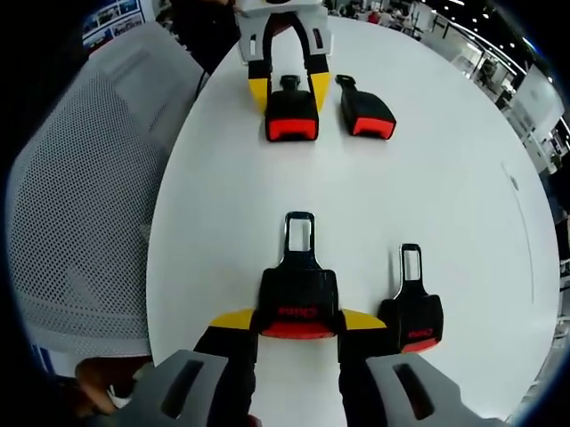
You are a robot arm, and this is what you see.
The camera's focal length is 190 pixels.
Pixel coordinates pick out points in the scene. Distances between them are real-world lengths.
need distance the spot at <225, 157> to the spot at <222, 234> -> 8.4 cm
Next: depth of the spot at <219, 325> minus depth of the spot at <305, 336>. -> -2.0 cm
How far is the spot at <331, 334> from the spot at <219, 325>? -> 6.7 cm
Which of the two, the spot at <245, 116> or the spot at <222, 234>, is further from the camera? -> The spot at <245, 116>
